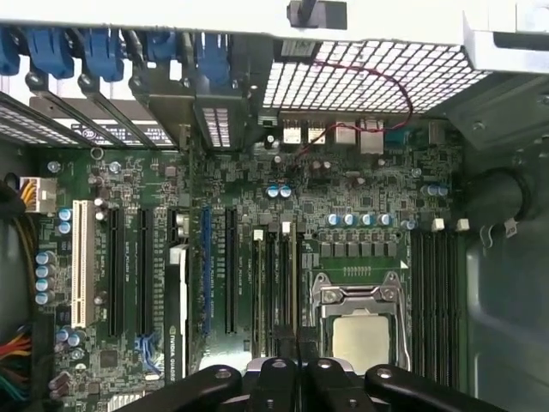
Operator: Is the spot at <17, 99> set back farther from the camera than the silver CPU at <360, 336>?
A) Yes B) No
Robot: B
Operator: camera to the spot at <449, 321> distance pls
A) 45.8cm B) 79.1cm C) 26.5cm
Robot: C
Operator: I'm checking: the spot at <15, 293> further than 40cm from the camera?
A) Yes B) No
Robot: B
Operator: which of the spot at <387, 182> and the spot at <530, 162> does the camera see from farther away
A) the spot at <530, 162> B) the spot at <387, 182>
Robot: B
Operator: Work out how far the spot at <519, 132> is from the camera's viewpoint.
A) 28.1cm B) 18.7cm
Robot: B
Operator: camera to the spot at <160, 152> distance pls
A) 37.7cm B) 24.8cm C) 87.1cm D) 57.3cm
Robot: B
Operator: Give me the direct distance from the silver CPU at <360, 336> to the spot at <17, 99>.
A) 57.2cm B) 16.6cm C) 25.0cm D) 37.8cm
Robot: C
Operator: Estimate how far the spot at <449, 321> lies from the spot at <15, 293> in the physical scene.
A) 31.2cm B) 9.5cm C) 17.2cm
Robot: A
